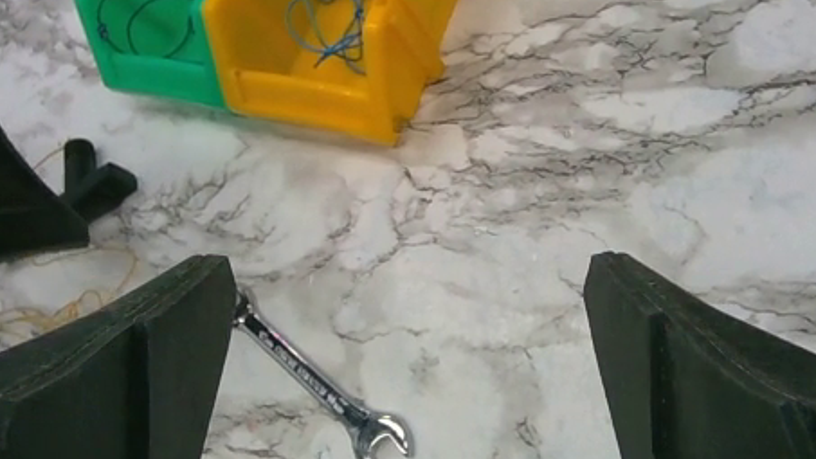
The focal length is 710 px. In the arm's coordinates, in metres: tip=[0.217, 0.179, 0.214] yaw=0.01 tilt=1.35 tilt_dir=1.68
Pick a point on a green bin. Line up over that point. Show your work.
Green bin: pixel (110, 31)
Going straight down, the gripper lands at: (604, 401)
Offset right in the image ≈ -0.286 m
Offset up in the image ≈ 0.245 m
Image right, in the arm's axes = (cos(yaw), sin(yaw)) = (cos(0.01), sin(0.01)) = (1.000, 0.010)
Image up, in the arm's axes = (-sin(yaw), cos(yaw)) = (-0.010, 1.000)
Move = offset right × image right + offset up × image up = -0.286 × (1.000, 0.010) + 0.245 × (-0.010, 1.000) = (-0.288, 0.242) m
New position = tip + move = (0.217, 0.179) + (-0.288, 0.242) = (-0.071, 0.421) m
Distance to move = √((-0.288)² + 0.242²) = 0.376 m
Lined up to begin with (within 0.02 m)? 0.376 ≥ 0.02, so no
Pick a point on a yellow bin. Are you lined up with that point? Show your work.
Yellow bin: pixel (406, 31)
Going straight down, the gripper lands at: (604, 401)
Offset right in the image ≈ -0.068 m
Offset up in the image ≈ 0.179 m
Image right, in the arm's axes = (cos(yaw), sin(yaw)) = (cos(0.01), sin(0.01)) = (1.000, 0.010)
Image up, in the arm's axes = (-sin(yaw), cos(yaw)) = (-0.010, 1.000)
Move = offset right × image right + offset up × image up = -0.068 × (1.000, 0.010) + 0.179 × (-0.010, 1.000) = (-0.070, 0.178) m
New position = tip + move = (0.217, 0.179) + (-0.070, 0.178) = (0.147, 0.357) m
Distance to move = √((-0.070)² + 0.178²) = 0.191 m
Lined up (within 0.02 m)? 0.191 ≥ 0.02, so no
